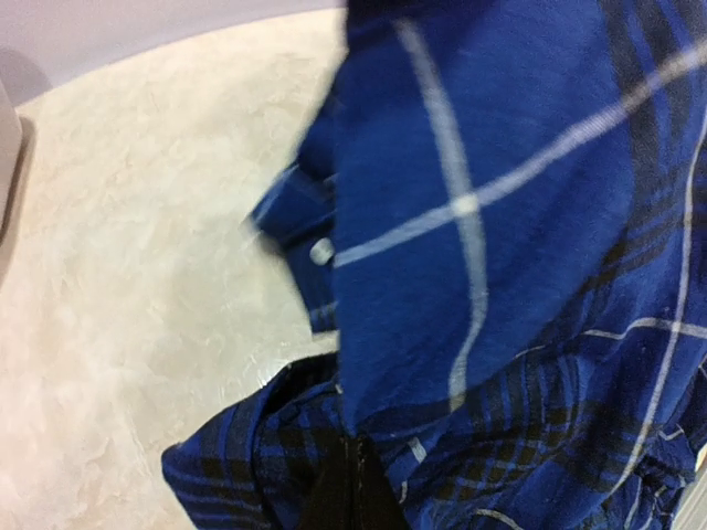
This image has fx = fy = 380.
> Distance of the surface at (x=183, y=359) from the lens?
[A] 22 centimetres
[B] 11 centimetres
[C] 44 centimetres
[A]
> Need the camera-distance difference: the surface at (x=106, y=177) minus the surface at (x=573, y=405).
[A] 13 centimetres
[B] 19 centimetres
[A]
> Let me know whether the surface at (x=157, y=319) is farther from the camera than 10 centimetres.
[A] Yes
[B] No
[A]
